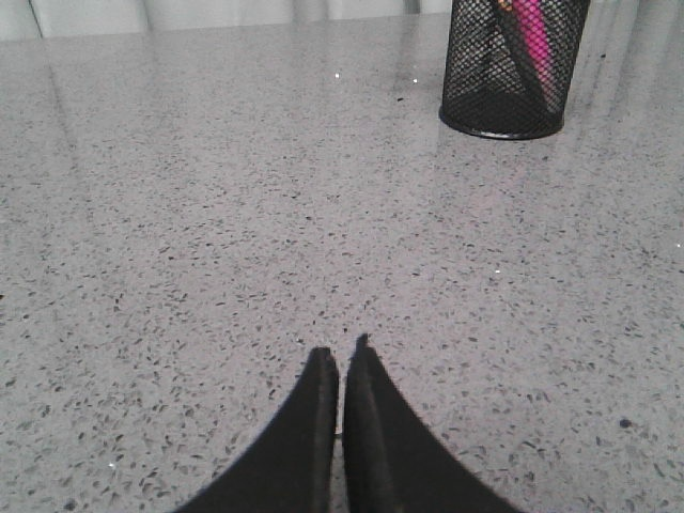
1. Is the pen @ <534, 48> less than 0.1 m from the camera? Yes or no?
no
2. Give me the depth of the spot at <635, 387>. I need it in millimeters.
168
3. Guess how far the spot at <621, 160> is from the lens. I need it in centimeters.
30.4
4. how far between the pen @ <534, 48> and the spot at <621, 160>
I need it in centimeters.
8.1
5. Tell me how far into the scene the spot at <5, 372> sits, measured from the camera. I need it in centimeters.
17.5
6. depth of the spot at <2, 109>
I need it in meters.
0.373
